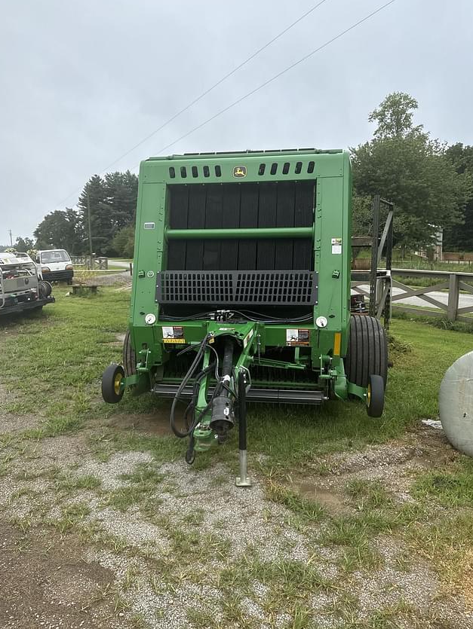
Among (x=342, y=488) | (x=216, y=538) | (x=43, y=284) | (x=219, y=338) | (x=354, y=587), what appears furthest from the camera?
(x=43, y=284)

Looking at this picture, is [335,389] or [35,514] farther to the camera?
[335,389]

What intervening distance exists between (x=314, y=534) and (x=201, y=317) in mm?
2223

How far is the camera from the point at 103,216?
79.4 meters

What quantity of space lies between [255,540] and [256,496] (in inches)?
19.1

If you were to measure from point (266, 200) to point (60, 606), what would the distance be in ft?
12.2

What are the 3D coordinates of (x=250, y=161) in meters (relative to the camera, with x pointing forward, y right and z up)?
(4.55, 0.14, 1.48)

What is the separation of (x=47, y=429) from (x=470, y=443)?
3.79 metres

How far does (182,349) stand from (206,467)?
1.30m

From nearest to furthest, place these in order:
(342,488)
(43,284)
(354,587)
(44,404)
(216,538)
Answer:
(354,587) → (216,538) → (342,488) → (44,404) → (43,284)

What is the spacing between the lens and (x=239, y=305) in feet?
14.7

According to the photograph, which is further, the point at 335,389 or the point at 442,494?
the point at 335,389

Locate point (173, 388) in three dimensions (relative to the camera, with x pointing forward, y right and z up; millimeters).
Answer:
(4402, -583, -688)

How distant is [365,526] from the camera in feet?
9.40

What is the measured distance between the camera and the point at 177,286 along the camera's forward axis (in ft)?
14.6

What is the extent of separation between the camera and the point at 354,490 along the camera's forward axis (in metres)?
3.31

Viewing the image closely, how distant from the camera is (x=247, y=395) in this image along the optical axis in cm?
414

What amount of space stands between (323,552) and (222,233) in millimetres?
3007

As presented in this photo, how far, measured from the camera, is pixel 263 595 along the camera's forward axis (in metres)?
2.33

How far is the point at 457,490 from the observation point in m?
3.27

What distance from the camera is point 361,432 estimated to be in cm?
429

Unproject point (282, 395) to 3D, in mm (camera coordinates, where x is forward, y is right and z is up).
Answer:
(4217, 410, -720)

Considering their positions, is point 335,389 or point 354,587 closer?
point 354,587
